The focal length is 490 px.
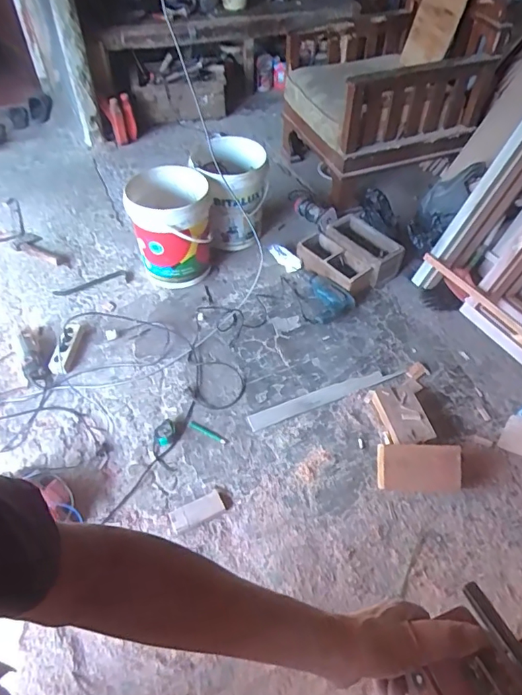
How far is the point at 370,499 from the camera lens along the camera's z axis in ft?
4.498

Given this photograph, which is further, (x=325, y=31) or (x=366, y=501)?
(x=325, y=31)

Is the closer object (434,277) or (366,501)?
(366,501)

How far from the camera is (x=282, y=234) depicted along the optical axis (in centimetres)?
223.0

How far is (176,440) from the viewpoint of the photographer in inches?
58.64

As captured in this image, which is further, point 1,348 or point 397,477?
point 1,348

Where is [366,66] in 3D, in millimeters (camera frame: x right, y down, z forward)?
(515, -1365, 2371)

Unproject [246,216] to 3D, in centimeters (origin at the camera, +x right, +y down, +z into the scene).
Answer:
(-5.8, -52.3, 195.2)

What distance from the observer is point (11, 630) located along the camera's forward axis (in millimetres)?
1171

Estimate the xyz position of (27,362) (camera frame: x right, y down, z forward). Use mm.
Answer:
(-774, 50, 1620)

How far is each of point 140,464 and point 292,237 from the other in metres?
1.257

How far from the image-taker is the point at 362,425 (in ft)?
5.107

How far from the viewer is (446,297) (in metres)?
1.881

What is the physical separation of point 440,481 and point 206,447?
686mm

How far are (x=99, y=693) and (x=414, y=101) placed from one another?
2.286m

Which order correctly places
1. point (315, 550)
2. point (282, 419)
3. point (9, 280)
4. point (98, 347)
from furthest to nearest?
point (9, 280) → point (98, 347) → point (282, 419) → point (315, 550)

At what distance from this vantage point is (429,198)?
2.115 metres

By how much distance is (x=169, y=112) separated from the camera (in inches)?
102.48

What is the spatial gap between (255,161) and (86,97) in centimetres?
96.4

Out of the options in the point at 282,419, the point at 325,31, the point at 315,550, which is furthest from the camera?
the point at 325,31

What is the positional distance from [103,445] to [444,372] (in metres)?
1.155

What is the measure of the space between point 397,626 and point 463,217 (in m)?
1.605

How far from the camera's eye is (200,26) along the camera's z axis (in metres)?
2.464
